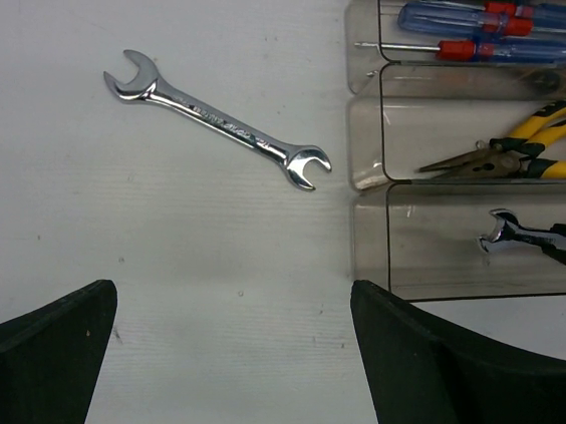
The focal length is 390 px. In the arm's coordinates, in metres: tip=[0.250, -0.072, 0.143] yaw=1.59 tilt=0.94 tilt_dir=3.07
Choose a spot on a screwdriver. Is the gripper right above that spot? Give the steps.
Screwdriver: at (527, 51)
Going straight down, the gripper lands at: (218, 276)
Gap right in the picture ≈ 0.243 m
Gap up in the picture ≈ 0.174 m
Picture right, in the arm's axes = (cos(yaw), sin(yaw)) = (cos(1.59), sin(1.59)) = (-0.019, 1.000)
Picture up, in the arm's axes = (-sin(yaw), cos(yaw)) = (-1.000, -0.019)
Move = gap right × picture right + gap up × picture up = 0.243 × (-0.019, 1.000) + 0.174 × (-1.000, -0.019) = (-0.179, 0.240) m
Target = tip + move = (0.250, -0.072) + (-0.179, 0.240) = (0.071, 0.168) m
Length of the move = √((-0.179)² + 0.240²) = 0.299 m
Lined up (within 0.02 m)? 0.299 ≥ 0.02, so no
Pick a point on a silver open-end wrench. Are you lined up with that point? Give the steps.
Silver open-end wrench: at (150, 89)
Going straight down, the gripper lands at: (218, 276)
Gap right in the picture ≈ -0.050 m
Gap up in the picture ≈ 0.139 m
Picture right, in the arm's axes = (cos(yaw), sin(yaw)) = (cos(1.59), sin(1.59)) = (-0.019, 1.000)
Picture up, in the arm's axes = (-sin(yaw), cos(yaw)) = (-1.000, -0.019)
Move = gap right × picture right + gap up × picture up = -0.050 × (-0.019, 1.000) + 0.139 × (-1.000, -0.019) = (-0.138, -0.053) m
Target = tip + move = (0.250, -0.072) + (-0.138, -0.053) = (0.112, -0.125) m
Length of the move = √((-0.138)² + (-0.053)²) = 0.148 m
Lined up (within 0.02 m)? 0.148 ≥ 0.02, so no
